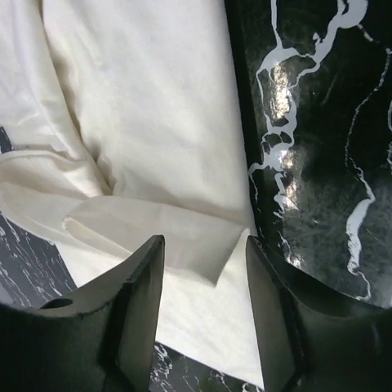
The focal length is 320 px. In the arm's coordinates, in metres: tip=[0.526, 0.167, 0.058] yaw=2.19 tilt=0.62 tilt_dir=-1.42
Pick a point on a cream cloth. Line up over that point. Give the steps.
Cream cloth: pixel (148, 106)
Spot straight below the gripper: (240, 203)
Error right in the image ≈ -0.062 m
Error up in the image ≈ 0.042 m
Image right, in the arm's axes = (cos(yaw), sin(yaw)) = (cos(2.19), sin(2.19)) = (-0.580, 0.814)
Image up, in the arm's axes = (-sin(yaw), cos(yaw)) = (-0.814, -0.580)
Move = error right × image right + error up × image up = -0.062 × (-0.580, 0.814) + 0.042 × (-0.814, -0.580) = (0.002, -0.075) m
New position = tip + move = (0.526, 0.167) + (0.002, -0.075) = (0.528, 0.092) m
Length of the move = √(0.002² + (-0.075)²) = 0.075 m
Lined up to begin with (within 0.02 m)? 0.075 ≥ 0.02, so no
